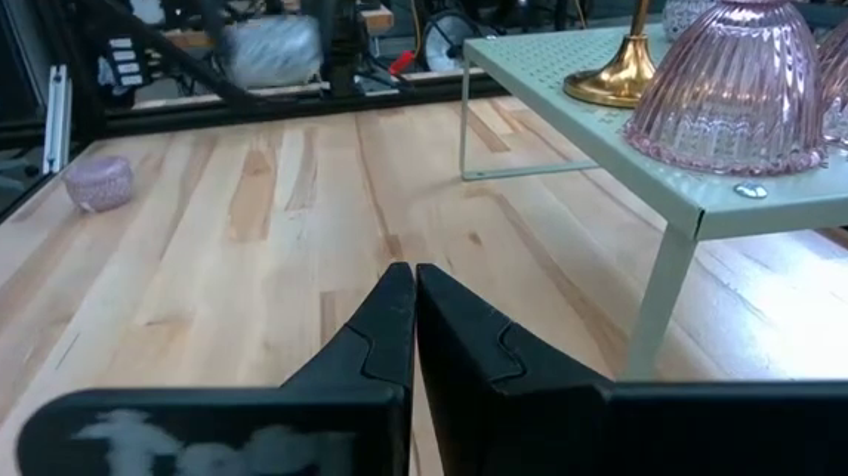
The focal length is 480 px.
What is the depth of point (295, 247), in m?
0.406
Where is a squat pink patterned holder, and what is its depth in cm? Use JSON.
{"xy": [725, 120], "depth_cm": 17.1}
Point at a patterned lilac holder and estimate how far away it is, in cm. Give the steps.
Pixel: (98, 178)
Edge pixels: (98, 157), (98, 212)
Size in pixels = 212 − 157 = 55 px
Physical size ≈ 5.8 cm
Depth = focal length × physical size ÷ size in pixels = 480 × 5.8 ÷ 55 = 50.6 cm
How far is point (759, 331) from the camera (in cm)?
28.7
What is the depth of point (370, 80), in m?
0.743
